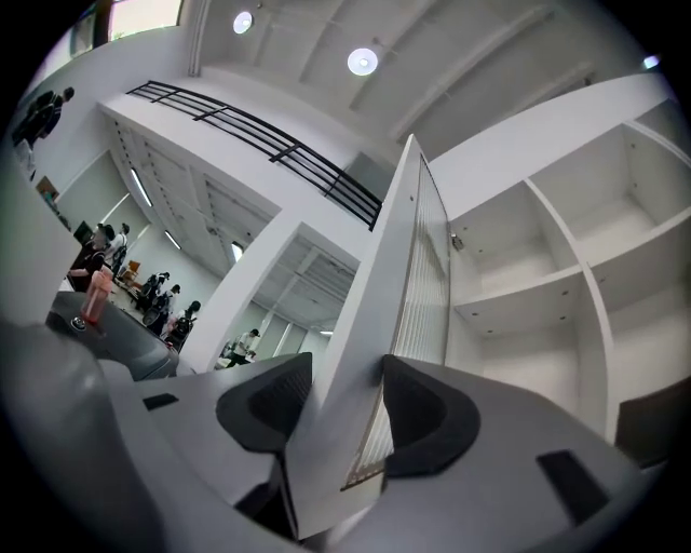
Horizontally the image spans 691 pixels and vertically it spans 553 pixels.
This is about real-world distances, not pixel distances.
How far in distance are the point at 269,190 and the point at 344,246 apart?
3.005 feet

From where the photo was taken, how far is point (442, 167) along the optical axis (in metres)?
1.35

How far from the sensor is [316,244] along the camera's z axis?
65.97 inches

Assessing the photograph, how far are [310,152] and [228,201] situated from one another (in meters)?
1.39

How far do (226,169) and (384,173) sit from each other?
3076 millimetres

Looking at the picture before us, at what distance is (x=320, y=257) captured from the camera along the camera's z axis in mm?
2204

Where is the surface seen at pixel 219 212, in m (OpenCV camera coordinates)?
(-2.095, -1.035, 2.196)

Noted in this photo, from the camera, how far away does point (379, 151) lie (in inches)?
114.06

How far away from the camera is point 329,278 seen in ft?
8.62

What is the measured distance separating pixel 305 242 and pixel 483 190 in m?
1.73

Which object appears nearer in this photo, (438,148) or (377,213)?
(377,213)

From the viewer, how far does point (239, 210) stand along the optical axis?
1.99 meters

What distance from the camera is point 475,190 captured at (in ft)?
2.57

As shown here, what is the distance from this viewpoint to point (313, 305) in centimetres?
398.6

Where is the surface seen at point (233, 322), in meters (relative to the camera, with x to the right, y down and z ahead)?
(-0.789, 0.331, 0.984)

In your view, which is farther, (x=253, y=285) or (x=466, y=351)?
(x=253, y=285)

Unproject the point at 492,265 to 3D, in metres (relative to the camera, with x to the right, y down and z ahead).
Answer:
(0.555, -0.037, 0.500)

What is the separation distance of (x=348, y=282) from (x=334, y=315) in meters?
1.94

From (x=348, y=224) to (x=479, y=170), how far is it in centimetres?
128.1

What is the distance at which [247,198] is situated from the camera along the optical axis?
55.09 inches

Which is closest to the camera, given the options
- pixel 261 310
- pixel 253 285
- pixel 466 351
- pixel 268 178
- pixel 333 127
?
pixel 466 351

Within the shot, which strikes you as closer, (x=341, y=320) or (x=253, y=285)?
(x=341, y=320)

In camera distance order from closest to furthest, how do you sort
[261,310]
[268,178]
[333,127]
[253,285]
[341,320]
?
[341,320]
[253,285]
[268,178]
[333,127]
[261,310]
